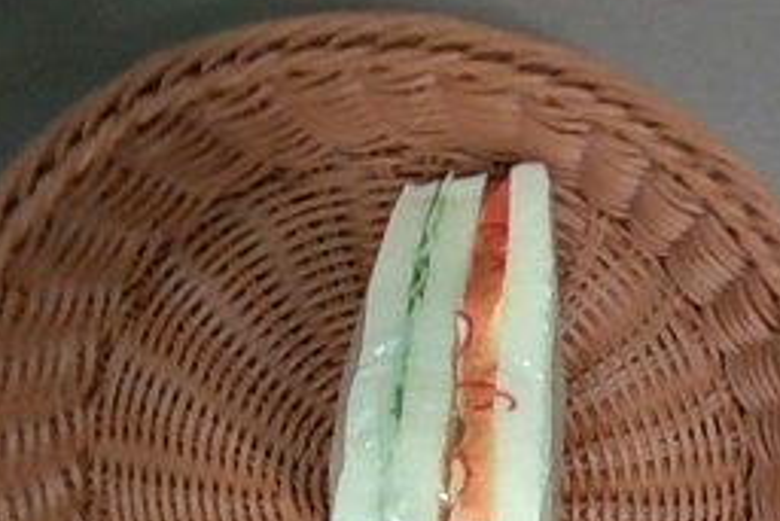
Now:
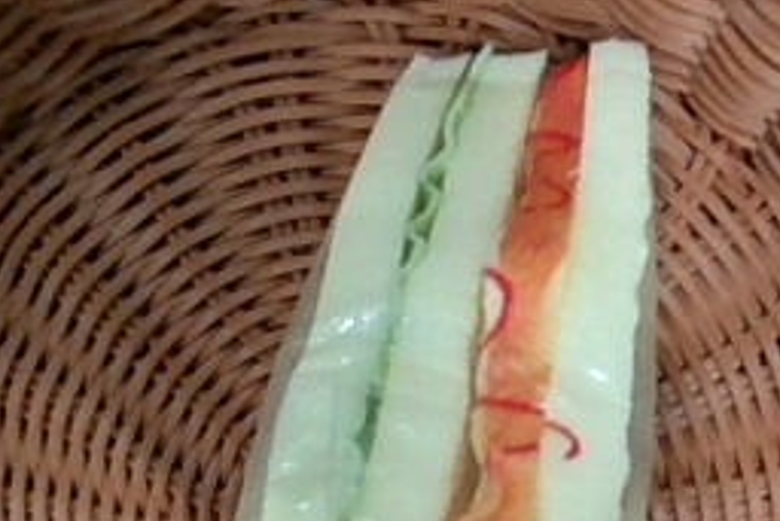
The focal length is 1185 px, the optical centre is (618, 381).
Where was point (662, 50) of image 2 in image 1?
[557, 165]
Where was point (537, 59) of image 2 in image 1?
[481, 179]
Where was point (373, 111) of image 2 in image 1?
[383, 221]
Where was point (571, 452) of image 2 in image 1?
[511, 406]
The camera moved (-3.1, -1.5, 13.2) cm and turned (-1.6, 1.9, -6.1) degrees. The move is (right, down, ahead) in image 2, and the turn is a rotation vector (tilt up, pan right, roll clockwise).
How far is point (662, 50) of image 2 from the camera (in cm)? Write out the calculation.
Same point in image 1: (557, 165)
Lens distortion: small
Without the rotation = (557, 165) rotated by (1.6, -1.9, 6.1) degrees = (542, 123)
Parallax in x = 542 - 662 = -120 px
Pixels from centre = 542 - 618 = -76 px
Depth = (focal length · move right - pixels from centre · move ahead) / parallax = (1185 · (-3.1) - (-76) · 13.2) / (-120) = (-3673.5 - (-1003.2)) / (-120) = -2670.3 / (-120) = 22.3 cm
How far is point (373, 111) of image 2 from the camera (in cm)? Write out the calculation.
Same point in image 1: (383, 221)
Lens distortion: small
Without the rotation = (383, 221) rotated by (1.6, -1.9, 6.1) degrees = (361, 159)
Parallax in y = 159 - 111 = 48 px
Pixels from centre = 159 - 381 = -222 px
Depth = (focal length · move down - pixels from centre · move ahead) / parallax = (1185 · (-1.5) - (-222) · 13.2) / 48 = (-1777.5 - (-2930.4)) / 48 = 1152.9 / 48 = 24.0 cm
